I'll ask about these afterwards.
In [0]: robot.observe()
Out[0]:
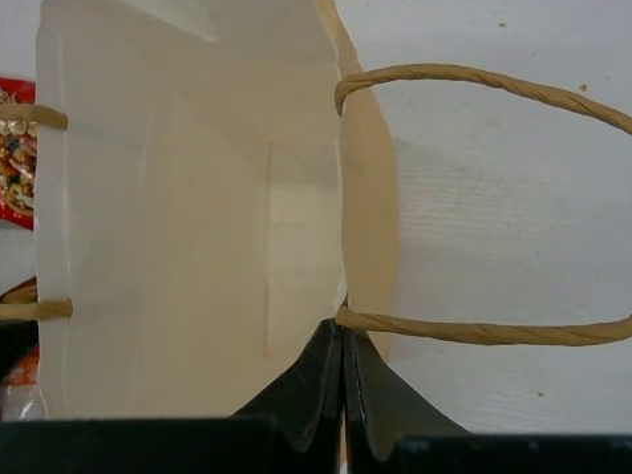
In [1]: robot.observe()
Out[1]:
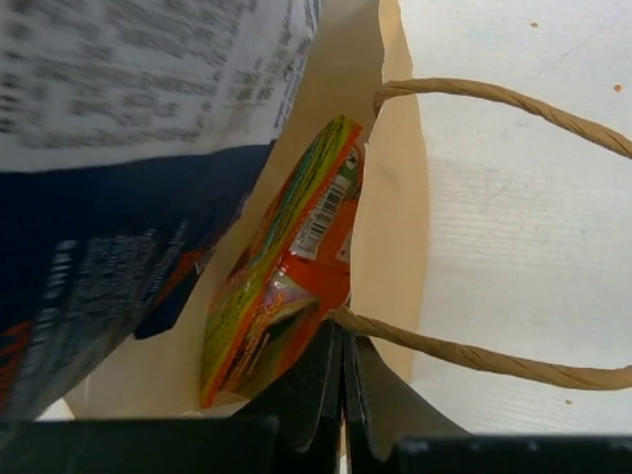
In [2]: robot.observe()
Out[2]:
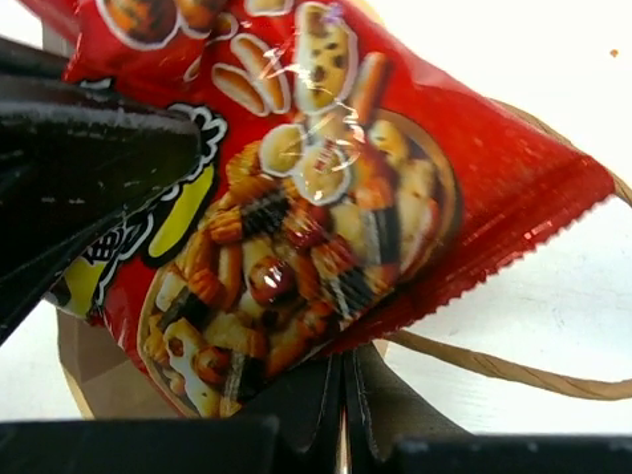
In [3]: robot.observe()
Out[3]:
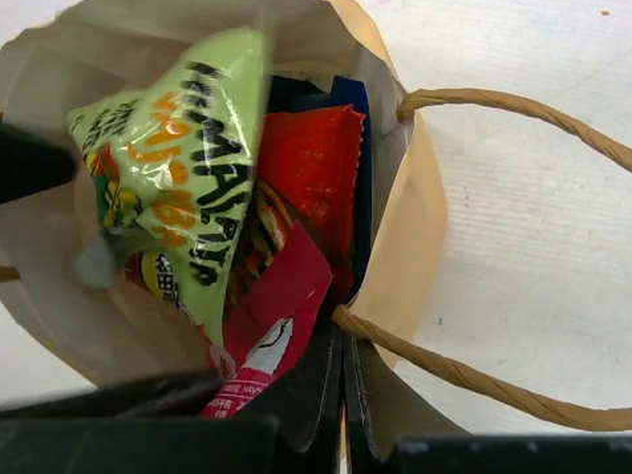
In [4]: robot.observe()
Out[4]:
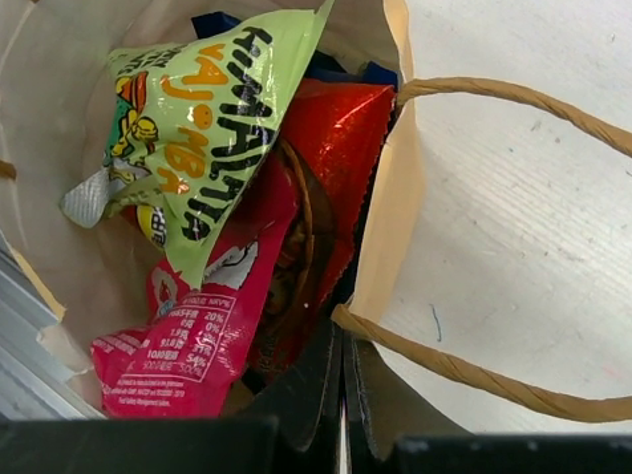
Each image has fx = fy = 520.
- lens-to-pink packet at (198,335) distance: 0.135 meters
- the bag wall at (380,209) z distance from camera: 0.144 meters
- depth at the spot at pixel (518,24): 0.316 meters
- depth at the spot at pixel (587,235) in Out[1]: 0.312 meters
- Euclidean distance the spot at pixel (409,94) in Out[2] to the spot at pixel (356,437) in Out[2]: 0.060 meters
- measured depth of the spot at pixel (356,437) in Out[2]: 0.071 meters
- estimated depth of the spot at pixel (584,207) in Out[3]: 0.296 meters
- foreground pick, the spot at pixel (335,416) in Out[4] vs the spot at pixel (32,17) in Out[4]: the spot at pixel (335,416) in Out[4]
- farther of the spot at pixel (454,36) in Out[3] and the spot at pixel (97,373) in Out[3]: the spot at pixel (454,36) in Out[3]
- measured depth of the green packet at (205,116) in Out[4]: 0.152 meters
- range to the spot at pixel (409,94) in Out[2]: 0.096 meters
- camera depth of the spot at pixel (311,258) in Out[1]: 0.200 meters
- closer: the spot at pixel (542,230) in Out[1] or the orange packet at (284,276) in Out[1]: the orange packet at (284,276) in Out[1]
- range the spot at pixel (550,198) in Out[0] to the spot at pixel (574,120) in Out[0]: 0.052 meters
